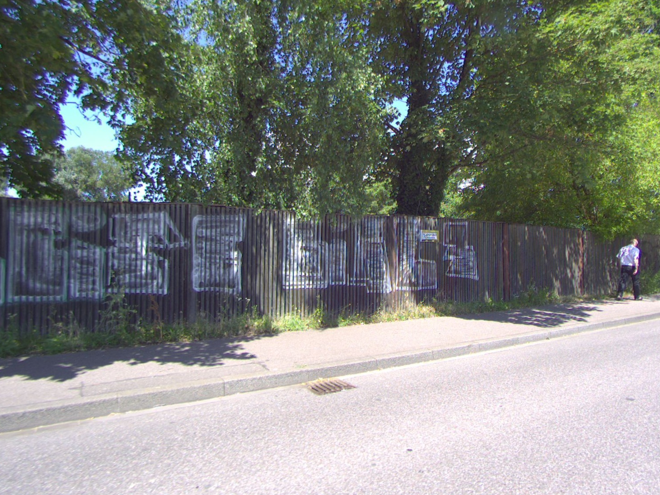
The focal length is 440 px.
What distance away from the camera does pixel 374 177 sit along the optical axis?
12.5 m

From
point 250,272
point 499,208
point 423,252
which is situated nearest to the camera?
point 250,272

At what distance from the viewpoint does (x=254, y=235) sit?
7.58m

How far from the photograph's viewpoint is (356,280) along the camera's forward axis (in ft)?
28.4

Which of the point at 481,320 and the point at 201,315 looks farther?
the point at 481,320

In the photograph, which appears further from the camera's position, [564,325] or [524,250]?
[524,250]

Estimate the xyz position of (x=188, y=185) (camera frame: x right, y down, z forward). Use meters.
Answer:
(-2.66, -1.13, 8.18)

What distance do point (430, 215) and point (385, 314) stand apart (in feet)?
8.45

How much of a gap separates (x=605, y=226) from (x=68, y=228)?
14858 millimetres

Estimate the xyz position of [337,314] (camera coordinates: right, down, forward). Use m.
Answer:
(0.15, 1.18, 8.01)

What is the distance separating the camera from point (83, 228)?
6.31 meters

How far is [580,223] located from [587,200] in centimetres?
85

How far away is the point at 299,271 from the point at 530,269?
24.0 feet

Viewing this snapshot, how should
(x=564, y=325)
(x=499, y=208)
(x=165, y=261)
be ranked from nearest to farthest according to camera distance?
1. (x=165, y=261)
2. (x=564, y=325)
3. (x=499, y=208)

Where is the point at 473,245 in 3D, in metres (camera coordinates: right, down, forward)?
(3.51, -0.05, 10.67)

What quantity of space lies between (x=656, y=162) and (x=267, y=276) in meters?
10.6

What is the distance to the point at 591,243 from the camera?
14.1m

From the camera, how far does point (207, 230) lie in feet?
23.6

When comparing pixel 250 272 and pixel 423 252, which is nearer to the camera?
pixel 250 272

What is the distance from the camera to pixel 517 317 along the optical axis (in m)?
8.68

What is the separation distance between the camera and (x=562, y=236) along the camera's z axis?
1313cm

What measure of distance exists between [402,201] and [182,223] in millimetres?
5739

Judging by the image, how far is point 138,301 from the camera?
6.66 meters
